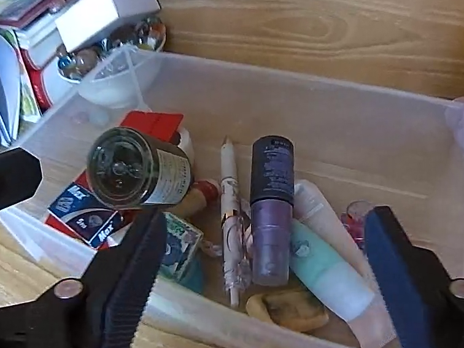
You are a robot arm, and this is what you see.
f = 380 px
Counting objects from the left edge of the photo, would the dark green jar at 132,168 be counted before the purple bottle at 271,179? yes
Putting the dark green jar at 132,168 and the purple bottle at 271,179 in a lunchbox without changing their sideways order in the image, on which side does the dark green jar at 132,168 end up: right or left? left
